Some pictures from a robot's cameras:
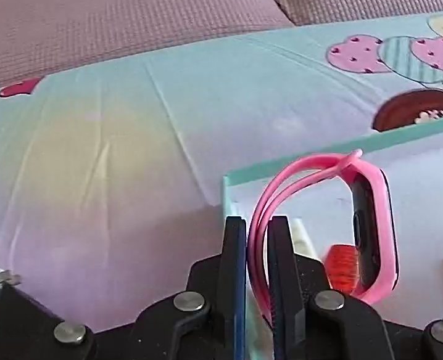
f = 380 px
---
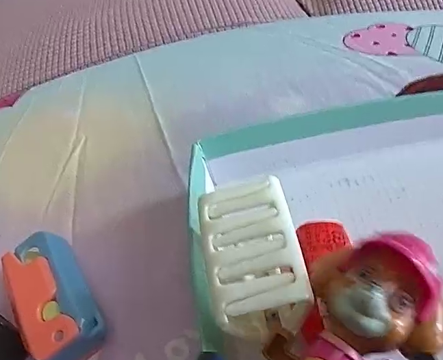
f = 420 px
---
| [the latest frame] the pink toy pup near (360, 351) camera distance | 0.107 m |
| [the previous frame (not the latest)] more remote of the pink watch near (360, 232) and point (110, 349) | the pink watch near (360, 232) |
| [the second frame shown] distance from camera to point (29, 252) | 0.198 m |
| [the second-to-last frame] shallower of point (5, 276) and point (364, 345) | point (364, 345) |
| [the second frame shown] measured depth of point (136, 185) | 0.232 m |
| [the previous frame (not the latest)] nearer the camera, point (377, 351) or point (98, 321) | point (377, 351) |
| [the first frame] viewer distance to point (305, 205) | 0.226 m |
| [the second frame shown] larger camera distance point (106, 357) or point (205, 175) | point (205, 175) |
